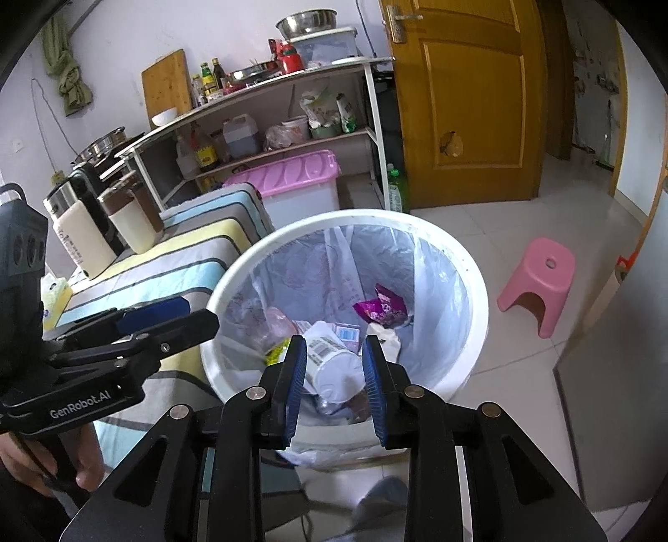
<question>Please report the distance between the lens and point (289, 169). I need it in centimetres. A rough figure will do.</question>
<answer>101 centimetres</answer>
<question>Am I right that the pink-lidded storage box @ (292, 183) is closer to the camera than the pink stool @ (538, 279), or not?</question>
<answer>no</answer>
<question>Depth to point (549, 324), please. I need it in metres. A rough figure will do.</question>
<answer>0.56 metres</answer>
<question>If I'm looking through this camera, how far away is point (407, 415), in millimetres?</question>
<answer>72 millimetres</answer>
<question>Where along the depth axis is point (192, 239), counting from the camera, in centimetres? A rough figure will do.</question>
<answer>34 centimetres</answer>
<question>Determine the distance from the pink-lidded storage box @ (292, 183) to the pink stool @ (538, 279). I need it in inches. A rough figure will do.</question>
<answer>35 inches</answer>
